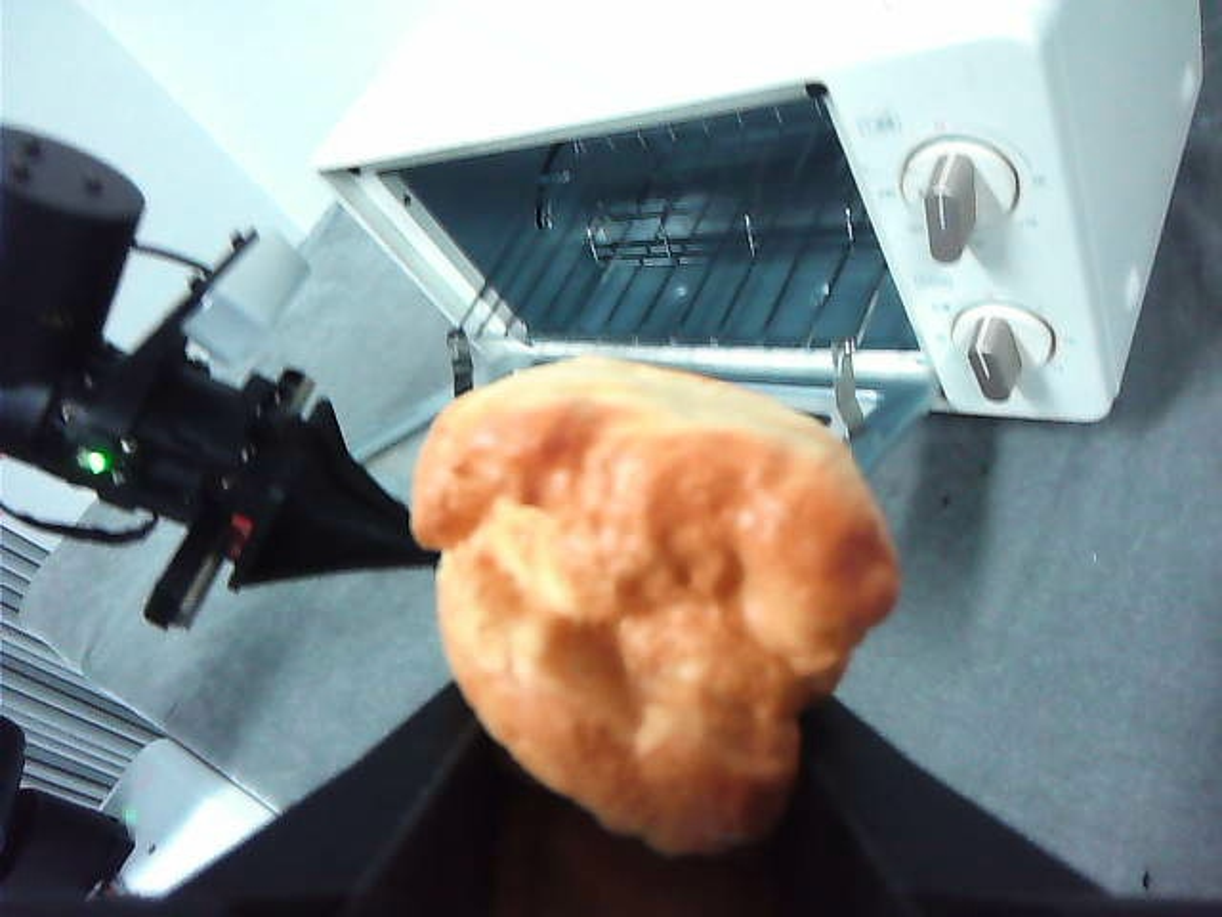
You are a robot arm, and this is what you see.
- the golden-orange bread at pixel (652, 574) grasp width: 0.05 metres
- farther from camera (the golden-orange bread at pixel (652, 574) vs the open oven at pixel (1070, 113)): The open oven
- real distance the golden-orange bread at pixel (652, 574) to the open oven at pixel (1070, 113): 0.24 metres
